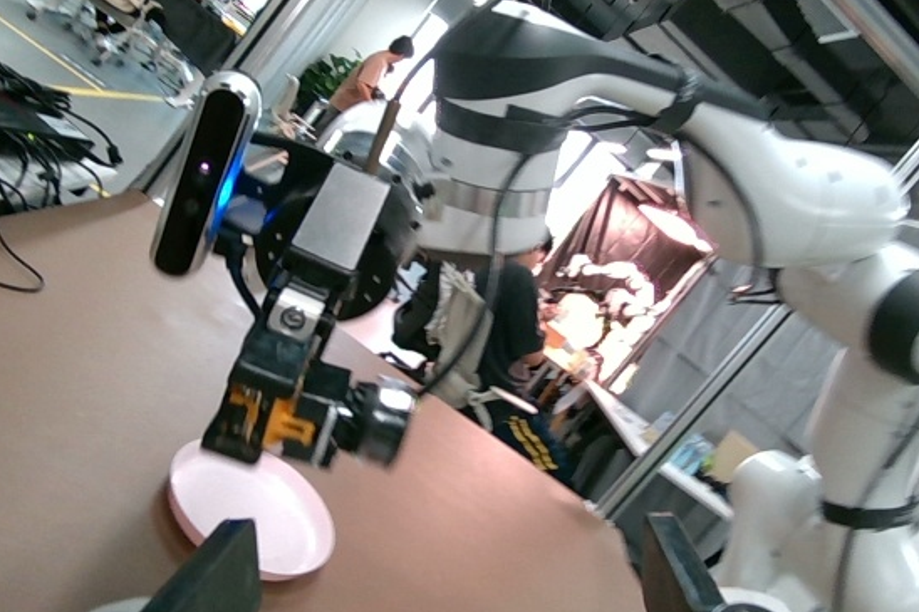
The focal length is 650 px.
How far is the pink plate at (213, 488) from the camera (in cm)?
67.9
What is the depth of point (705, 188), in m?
0.512
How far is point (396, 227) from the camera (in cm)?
36.8
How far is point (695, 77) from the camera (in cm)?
47.5
